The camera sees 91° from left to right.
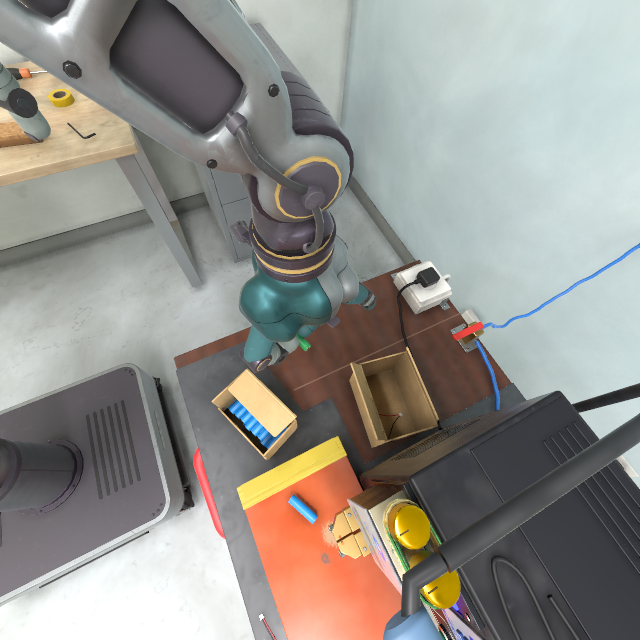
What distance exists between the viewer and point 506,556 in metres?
0.260

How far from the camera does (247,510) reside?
496 millimetres

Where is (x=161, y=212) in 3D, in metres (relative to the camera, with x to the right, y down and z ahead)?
(-0.579, -0.393, 1.145)

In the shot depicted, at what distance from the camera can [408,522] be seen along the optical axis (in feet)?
0.789

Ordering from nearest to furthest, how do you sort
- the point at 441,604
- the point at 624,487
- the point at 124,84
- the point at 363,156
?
the point at 124,84 → the point at 441,604 → the point at 624,487 → the point at 363,156

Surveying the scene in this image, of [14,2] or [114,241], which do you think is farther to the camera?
[114,241]

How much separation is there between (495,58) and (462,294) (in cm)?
81.2

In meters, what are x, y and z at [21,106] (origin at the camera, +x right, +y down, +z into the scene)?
(-0.360, -0.258, 0.378)

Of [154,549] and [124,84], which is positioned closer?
[124,84]

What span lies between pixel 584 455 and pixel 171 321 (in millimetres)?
1574

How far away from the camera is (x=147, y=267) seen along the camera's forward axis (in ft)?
5.336

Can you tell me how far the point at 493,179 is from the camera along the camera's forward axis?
1.035 metres

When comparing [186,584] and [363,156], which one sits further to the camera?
[363,156]

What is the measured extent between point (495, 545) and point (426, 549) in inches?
2.25

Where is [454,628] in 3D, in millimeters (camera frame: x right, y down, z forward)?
(140, 322, 327)

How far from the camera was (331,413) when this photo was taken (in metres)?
0.611

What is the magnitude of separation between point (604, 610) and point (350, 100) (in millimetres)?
1916

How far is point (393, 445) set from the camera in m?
0.593

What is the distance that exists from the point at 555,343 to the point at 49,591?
6.191ft

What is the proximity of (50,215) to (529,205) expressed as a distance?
2007 millimetres

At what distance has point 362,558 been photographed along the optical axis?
0.475 meters

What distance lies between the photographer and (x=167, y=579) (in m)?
1.074

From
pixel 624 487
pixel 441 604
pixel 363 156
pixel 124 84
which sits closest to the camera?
pixel 124 84
